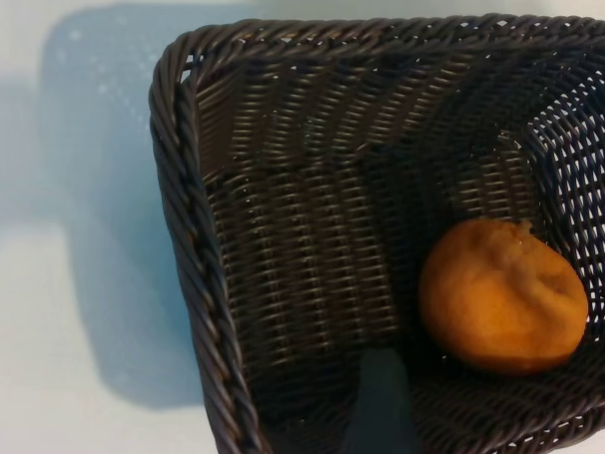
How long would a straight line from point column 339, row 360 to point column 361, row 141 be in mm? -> 104 mm
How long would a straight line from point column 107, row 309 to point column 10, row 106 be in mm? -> 91 mm
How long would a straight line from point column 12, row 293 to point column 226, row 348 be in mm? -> 103 mm
